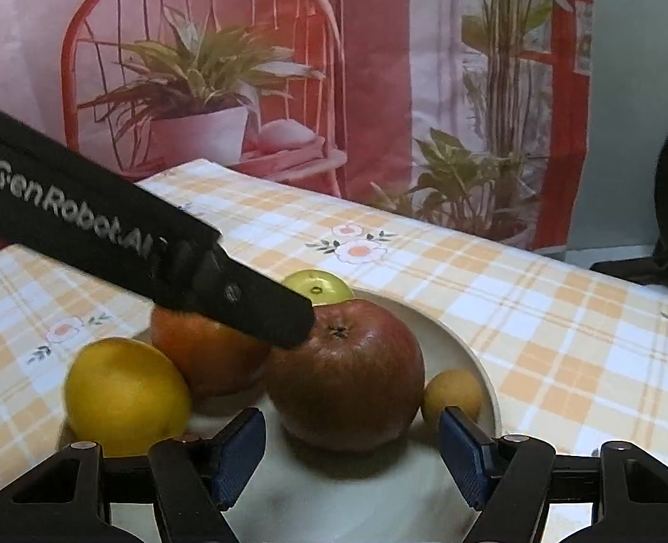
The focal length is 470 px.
What's the depth to the point at <542, 288> (cm)?
=> 30.4 cm
Can you tell how far the point at <229, 109> is from the camera (cm)?
=> 63.9 cm
i need the depth for the point at <380, 51>
[cm]
=> 66.0 cm
From the camera, how far is the point at <583, 220> (cm)?
=> 124.4 cm
From the camera, how far is the point at <255, 499> (cm)?
=> 17.7 cm
Estimate depth: the point at <19, 292>. [cm]
=> 35.1 cm
How much is the distance from the point at <380, 51> to the point at <638, 15> (cm)?
=> 88.8 cm
